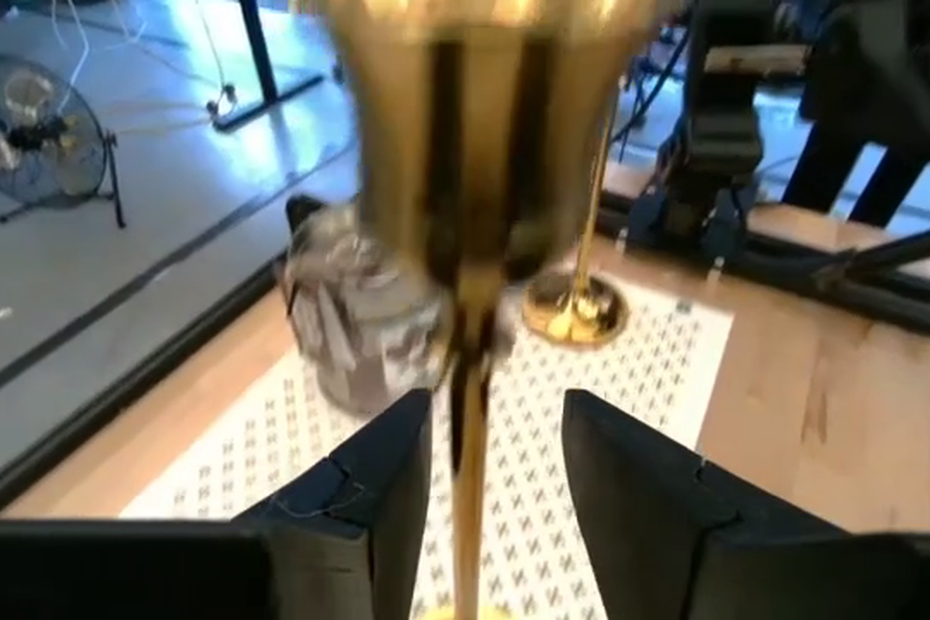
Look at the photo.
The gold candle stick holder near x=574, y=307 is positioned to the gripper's right.
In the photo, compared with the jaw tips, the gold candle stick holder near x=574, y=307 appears higher.
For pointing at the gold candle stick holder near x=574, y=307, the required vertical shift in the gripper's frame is down.
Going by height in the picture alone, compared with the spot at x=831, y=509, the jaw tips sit higher.
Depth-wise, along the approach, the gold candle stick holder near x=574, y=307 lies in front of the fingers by 23 cm.
